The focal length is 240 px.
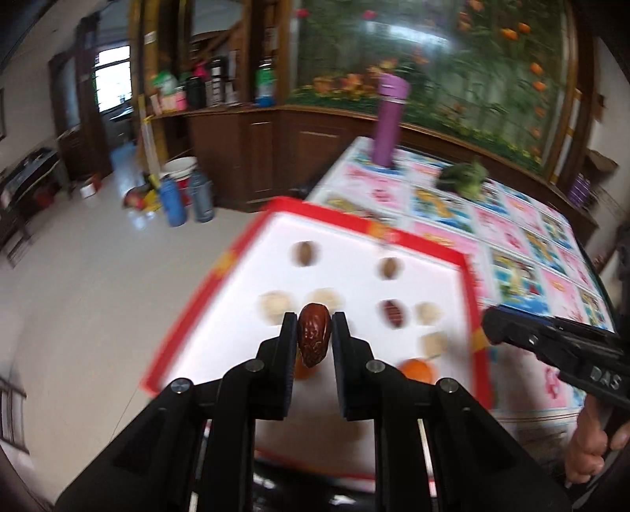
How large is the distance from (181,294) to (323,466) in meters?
1.161

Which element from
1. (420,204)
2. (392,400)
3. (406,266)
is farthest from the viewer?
(420,204)

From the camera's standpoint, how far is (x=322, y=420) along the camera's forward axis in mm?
142

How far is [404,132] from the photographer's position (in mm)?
1083

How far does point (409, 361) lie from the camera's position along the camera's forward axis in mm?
159

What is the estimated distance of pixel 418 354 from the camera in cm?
18.6

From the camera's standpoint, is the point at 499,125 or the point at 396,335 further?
the point at 499,125

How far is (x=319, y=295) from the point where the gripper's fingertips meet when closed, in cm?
5.9

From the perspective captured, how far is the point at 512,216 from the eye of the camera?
42.0cm

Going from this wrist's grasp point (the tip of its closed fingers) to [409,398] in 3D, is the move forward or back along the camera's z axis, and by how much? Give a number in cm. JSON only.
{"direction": "back", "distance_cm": 7.3}

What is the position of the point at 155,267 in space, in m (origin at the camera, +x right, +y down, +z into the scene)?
(-0.895, 0.047, 1.177)

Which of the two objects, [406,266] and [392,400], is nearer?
[392,400]

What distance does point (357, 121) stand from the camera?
3.699 feet

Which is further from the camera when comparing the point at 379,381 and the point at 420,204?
the point at 420,204

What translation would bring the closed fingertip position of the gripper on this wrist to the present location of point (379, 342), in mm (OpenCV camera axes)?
(58, 36, 62)

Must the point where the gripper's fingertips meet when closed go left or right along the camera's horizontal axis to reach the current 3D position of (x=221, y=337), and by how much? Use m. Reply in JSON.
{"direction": "left", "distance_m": 0.073}

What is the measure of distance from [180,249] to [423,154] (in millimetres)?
1331

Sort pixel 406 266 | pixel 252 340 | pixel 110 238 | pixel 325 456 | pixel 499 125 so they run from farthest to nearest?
pixel 110 238 > pixel 499 125 > pixel 406 266 > pixel 252 340 > pixel 325 456

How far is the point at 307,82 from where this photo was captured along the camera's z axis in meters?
1.122

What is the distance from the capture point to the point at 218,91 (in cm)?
123.4

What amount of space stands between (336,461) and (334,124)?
4.506 ft

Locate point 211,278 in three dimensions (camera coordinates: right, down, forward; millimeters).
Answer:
(-85, 16, 190)

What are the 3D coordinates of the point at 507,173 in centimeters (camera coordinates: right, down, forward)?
(111.9, -49.4, 98.2)

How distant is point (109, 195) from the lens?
179.6 cm

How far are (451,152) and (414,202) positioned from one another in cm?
99.6

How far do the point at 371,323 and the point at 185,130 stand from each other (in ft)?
6.789

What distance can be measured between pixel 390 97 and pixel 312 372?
1.647 feet
